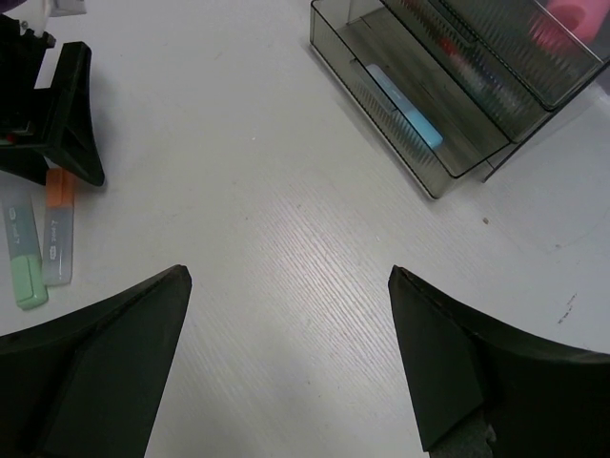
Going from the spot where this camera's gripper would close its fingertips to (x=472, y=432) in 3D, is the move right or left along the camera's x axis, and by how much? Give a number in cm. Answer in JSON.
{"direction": "right", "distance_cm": 4.2}

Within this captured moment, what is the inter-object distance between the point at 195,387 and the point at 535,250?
341 millimetres

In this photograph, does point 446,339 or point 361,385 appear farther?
point 361,385

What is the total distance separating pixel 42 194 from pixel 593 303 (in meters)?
0.54

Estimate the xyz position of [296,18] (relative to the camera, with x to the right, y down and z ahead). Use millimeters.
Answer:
(-10, -264, 453)

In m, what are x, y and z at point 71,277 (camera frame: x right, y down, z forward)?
(-0.217, 0.039, 0.342)

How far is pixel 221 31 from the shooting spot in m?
0.44

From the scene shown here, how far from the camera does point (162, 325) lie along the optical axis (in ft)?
0.40

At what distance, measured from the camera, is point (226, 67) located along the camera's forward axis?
1.397ft

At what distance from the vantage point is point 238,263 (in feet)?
1.15

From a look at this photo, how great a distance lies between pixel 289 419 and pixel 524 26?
1.166 feet

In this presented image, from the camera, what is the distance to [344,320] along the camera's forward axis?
13.23 inches

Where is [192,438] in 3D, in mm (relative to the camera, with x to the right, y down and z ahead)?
(-92, 166, 302)

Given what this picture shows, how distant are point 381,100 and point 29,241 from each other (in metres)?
0.36

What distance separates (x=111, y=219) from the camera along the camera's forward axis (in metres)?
0.36

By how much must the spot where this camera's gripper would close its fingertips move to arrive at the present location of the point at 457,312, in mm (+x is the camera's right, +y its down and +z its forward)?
(47, 4, -51)

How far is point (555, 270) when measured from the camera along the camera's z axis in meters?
0.36

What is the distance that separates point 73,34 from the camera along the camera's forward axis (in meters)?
0.44

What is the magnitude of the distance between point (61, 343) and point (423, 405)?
97 millimetres

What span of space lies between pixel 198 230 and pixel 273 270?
83 millimetres

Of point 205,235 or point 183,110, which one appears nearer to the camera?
point 205,235

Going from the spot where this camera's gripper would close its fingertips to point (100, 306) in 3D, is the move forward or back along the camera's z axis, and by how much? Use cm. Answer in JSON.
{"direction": "back", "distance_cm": 4.9}

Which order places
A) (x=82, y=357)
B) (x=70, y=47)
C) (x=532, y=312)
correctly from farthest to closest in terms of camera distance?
(x=532, y=312) → (x=70, y=47) → (x=82, y=357)

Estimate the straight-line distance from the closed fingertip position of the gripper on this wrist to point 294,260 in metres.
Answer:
0.20

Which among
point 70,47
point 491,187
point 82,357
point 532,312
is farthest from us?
point 491,187

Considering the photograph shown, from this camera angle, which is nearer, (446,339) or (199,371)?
(446,339)

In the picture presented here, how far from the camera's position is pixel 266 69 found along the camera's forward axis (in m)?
0.43
